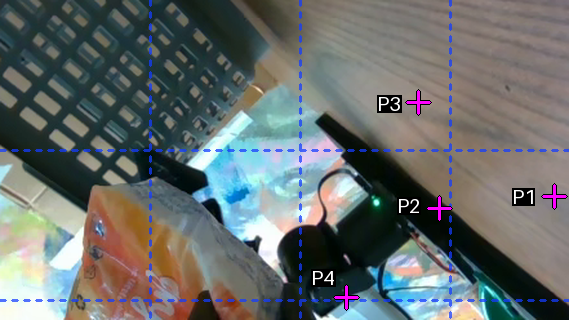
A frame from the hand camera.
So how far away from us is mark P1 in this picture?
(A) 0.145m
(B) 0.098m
A
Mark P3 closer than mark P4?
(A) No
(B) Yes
B
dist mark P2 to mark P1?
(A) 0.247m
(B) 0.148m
A
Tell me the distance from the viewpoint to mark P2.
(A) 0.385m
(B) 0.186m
A
